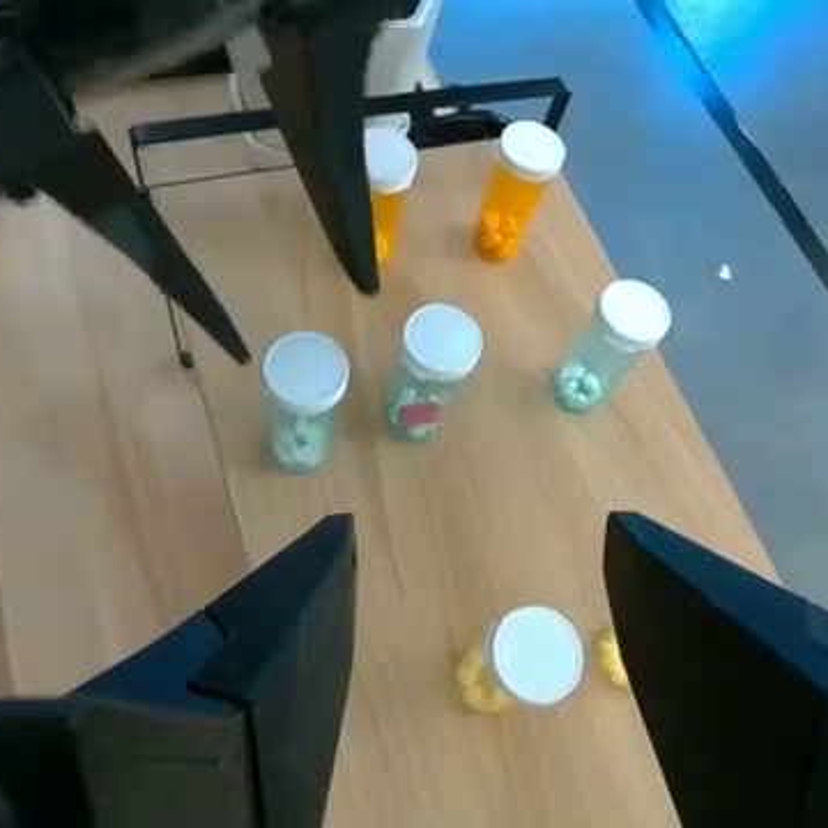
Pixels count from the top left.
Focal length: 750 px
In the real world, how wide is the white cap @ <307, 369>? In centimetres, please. 2.6 cm
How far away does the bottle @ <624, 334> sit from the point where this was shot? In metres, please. 0.265 m
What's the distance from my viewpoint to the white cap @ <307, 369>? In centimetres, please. 23.3 cm
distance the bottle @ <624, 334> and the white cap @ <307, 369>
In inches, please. 4.5 in
